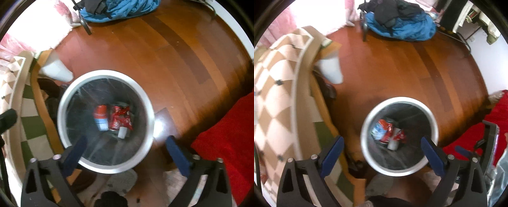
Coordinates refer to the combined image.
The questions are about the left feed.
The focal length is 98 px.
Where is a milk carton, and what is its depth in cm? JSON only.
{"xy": [100, 117], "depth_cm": 36.1}
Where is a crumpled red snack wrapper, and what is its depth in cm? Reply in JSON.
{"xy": [120, 117], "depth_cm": 40.3}
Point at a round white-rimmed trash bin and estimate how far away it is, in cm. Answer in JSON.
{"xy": [143, 95], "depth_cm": 19.3}
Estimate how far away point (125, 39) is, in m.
0.498
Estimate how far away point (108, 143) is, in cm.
34.0
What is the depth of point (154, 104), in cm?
44.9
